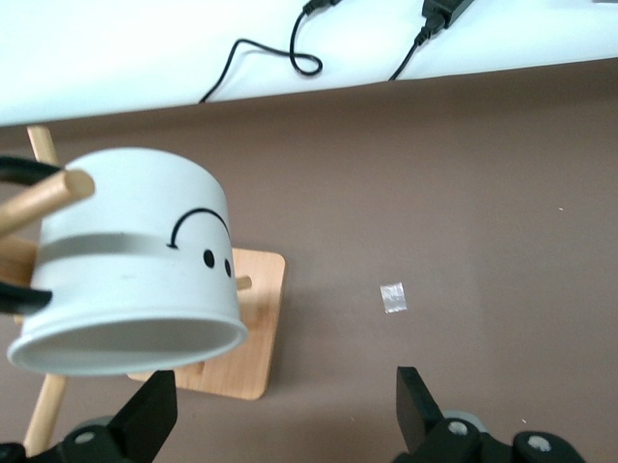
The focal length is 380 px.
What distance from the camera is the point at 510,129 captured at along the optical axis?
18.10 inches

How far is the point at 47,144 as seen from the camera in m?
0.22

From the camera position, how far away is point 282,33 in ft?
1.78

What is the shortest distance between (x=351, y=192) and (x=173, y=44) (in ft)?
1.19

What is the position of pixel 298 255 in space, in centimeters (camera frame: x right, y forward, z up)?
(-1.6, 44.3, -2.3)

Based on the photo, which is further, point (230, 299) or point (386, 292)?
point (386, 292)

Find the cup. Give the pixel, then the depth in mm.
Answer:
(130,288), 129 mm

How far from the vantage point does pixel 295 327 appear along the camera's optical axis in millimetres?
419

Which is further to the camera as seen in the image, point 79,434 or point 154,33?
point 154,33

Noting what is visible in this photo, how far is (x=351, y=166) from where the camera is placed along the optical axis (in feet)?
1.54

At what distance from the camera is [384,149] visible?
471 millimetres

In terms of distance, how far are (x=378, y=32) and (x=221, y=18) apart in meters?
0.24

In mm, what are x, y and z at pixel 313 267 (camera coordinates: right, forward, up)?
(2, 436, -37)

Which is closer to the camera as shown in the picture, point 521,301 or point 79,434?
point 79,434

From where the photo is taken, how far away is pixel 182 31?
0.56 meters

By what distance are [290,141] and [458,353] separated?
0.32 meters

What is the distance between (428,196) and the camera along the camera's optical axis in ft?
1.47

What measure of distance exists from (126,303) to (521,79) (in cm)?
53.3
